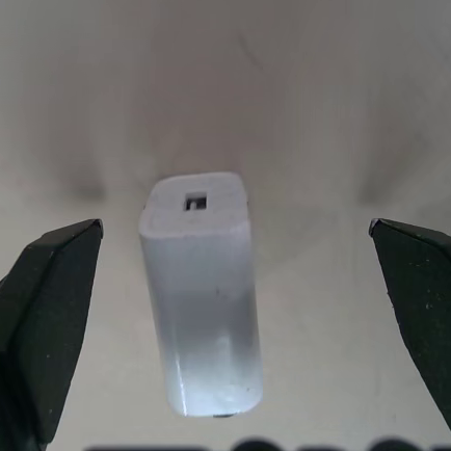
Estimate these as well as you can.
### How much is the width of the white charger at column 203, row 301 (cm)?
My estimate is 2.5 centimeters.

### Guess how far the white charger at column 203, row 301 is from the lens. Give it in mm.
The camera is 95 millimeters from the white charger at column 203, row 301.

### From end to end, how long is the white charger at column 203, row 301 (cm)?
6.4 centimeters or so.

